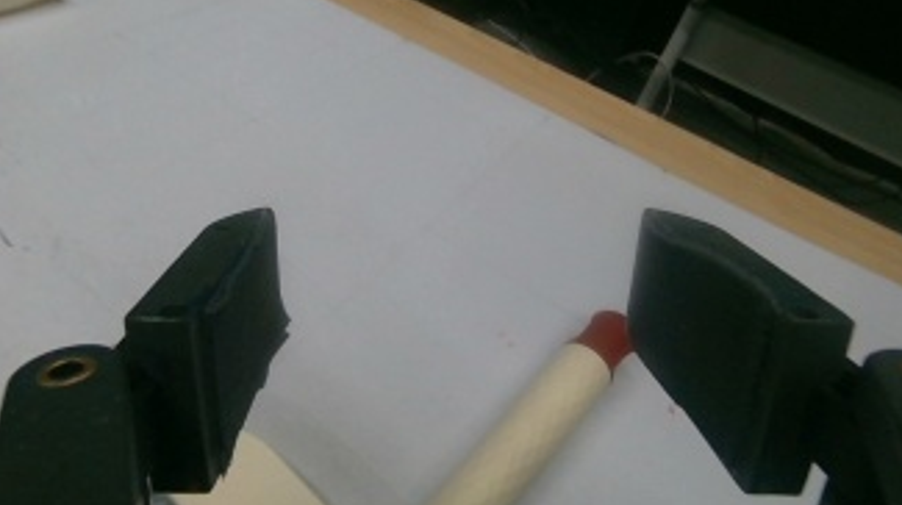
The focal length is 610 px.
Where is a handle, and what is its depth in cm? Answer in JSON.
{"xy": [514, 445], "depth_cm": 22.1}
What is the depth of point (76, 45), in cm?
36.0
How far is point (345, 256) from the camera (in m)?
0.28
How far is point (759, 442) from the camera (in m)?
0.07
